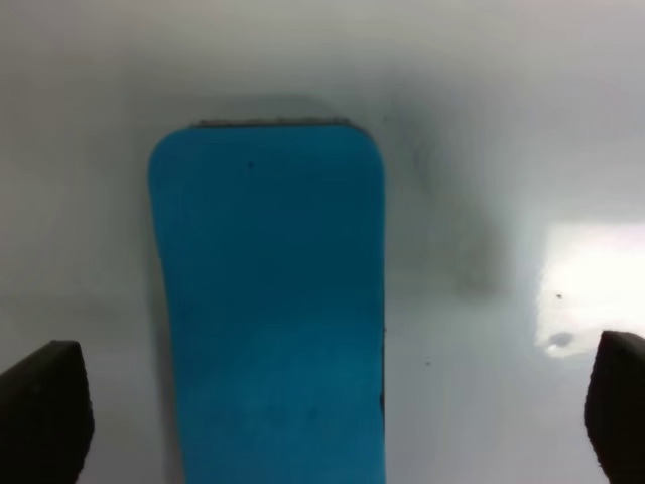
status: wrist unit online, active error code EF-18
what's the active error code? EF-18
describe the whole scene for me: a flat-looking blue object with rounded corners lies on a pale, slightly shiny surface and runs off the bottom of the view. dark gripper tips show at the lower left and lower right, and there are a few dark specks and some glare on the surface.
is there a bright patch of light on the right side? yes, there's a bright glare on the surface at the right.
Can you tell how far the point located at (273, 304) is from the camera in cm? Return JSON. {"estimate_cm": 14.0}
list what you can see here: a blue rounded block, two dark gripper tips, a pale surface
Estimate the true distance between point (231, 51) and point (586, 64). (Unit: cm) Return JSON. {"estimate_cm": 7.5}
